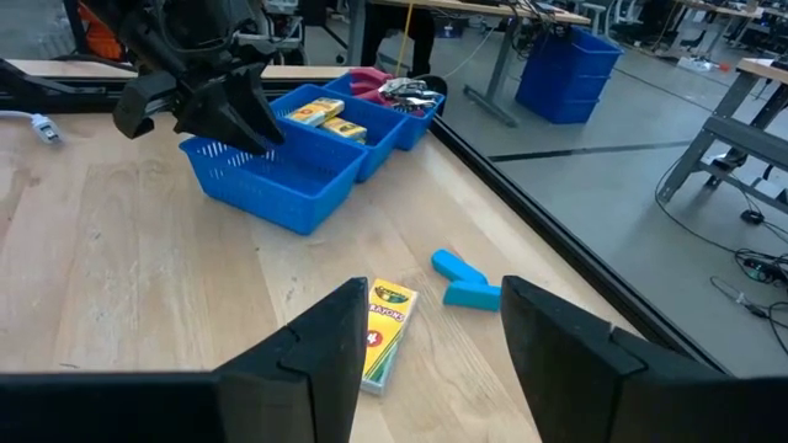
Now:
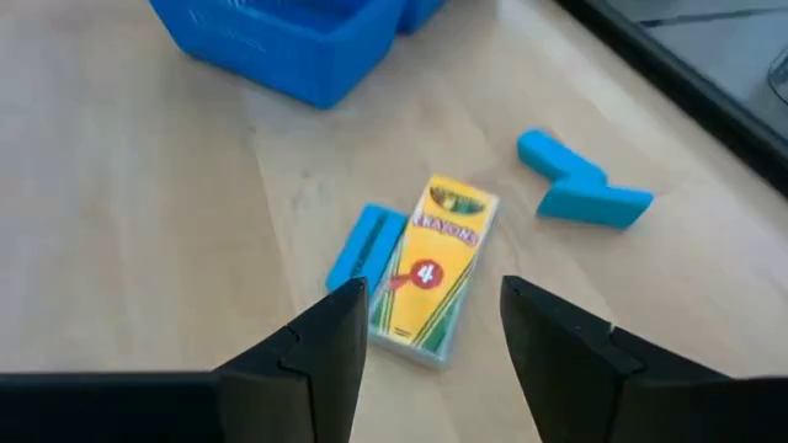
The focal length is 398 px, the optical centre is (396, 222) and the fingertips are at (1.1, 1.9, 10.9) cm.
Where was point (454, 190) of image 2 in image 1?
[390, 288]
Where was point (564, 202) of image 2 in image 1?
[458, 295]
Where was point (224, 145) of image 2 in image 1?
[237, 259]
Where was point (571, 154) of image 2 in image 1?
[465, 264]
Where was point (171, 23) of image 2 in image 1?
[201, 176]
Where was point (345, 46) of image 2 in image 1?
[321, 196]
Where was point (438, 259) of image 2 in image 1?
[379, 329]
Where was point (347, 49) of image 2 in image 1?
[323, 198]
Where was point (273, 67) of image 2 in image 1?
[271, 208]
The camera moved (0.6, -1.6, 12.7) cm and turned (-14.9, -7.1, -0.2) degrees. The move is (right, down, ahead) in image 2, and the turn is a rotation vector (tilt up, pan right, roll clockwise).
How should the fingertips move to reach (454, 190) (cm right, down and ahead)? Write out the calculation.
Match in image 1: (390, 288)
Lens distortion: small, but the point shifts too little to triangulate reliably
Depth by eye ~ 20.8 cm
Right of the camera = (x - centre x) * depth / focal length = (454 - 396) * 20.8 / 398 = 3.0 cm
Down from the camera = (y - centre y) * depth / focal length = (190 - 222) * 20.8 / 398 = -1.7 cm
Offset = (right, down, depth) - fingertips = (3.0, -1.7, 20.8) - (1.1, 1.9, 10.9) = (1.9, -3.6, 9.9) cm
Between the fingers? no
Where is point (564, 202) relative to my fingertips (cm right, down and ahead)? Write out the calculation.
Match in image 1: (458, 295)
Lens distortion: small
Without the rotation = (458, 295) rotated by (14.9, 7.1, 0.2) degrees = (509, 191)
Disparity in x = 509 - 564 = -55 px
Pixels from centre = 509 - 396 = 113 px
Depth = (focal length * move right - pixels from centre * move ahead) / disparity = (398 * 0.6 - 113 * 12.7) / (-55) = (238.8 - 1435.1) / (-55) = -1196.3 / (-55) = 21.8 cm
Right of the camera = (x - centre x) * depth / focal length = (564 - 396) * 21.8 / 398 = 9.2 cm
Down from the camera = (y - centre y) * depth / focal length = (202 - 222) * 21.8 / 398 = -1.1 cm
Offset = (right, down, depth) - fingertips = (9.2, -1.1, 21.8) - (1.1, 1.9, 10.9) = (8.1, -3.0, 10.9) cm
Between the fingers? no
